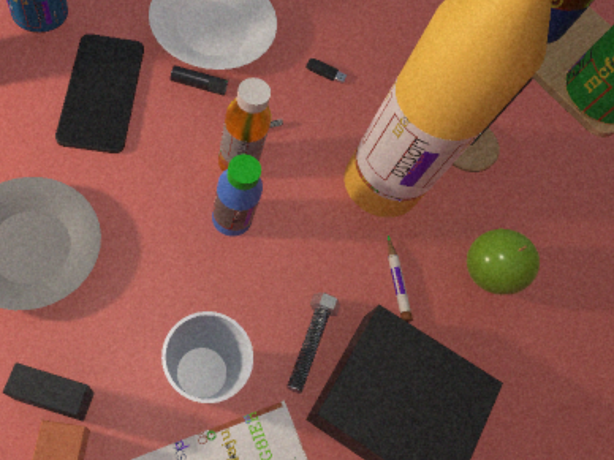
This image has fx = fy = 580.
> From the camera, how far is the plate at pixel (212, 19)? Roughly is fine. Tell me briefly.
705 millimetres from the camera.
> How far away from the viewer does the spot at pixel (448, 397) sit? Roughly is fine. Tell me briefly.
The depth is 534 millimetres.
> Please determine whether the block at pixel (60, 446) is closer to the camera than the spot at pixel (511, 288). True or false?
True
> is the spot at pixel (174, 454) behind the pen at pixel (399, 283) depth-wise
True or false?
False
